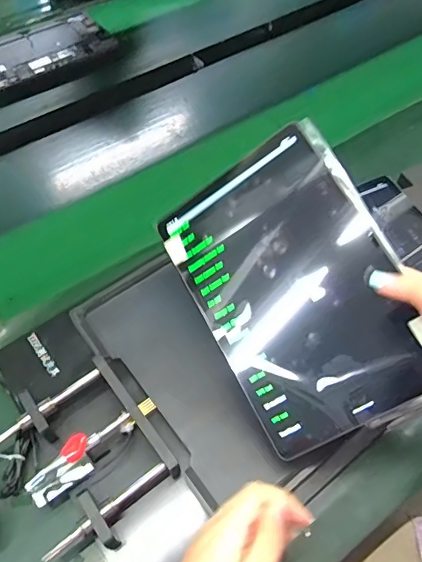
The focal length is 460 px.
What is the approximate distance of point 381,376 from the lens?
1.243ft

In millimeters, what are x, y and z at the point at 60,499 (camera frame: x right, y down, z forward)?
(-135, 197, 404)

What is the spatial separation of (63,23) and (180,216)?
703 mm

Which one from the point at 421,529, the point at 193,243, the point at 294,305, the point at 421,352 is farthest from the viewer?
the point at 421,529

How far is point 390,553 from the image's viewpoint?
563 mm

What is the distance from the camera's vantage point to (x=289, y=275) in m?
0.411

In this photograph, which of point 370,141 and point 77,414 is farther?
point 370,141

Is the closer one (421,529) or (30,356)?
(30,356)

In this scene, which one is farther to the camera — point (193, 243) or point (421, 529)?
point (421, 529)

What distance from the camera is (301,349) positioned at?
0.401 meters

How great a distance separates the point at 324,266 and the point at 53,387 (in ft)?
0.979

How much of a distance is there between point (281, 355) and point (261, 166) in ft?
0.575

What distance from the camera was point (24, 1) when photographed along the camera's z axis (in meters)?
1.147

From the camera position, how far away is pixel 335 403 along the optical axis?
38.6 cm

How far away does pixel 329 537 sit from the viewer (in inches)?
16.31

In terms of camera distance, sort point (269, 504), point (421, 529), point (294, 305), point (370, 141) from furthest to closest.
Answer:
point (370, 141), point (421, 529), point (294, 305), point (269, 504)

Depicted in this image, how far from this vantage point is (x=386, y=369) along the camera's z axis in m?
0.378

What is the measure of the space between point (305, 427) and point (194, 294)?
15.6cm

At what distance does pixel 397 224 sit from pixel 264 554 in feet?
1.386

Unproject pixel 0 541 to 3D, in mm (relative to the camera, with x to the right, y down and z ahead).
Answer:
(-192, 238, 408)

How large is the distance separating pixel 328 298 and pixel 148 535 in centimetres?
26.3

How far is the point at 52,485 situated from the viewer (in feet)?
1.318

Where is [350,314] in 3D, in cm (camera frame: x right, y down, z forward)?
(11.7, 2.9, 39.0)
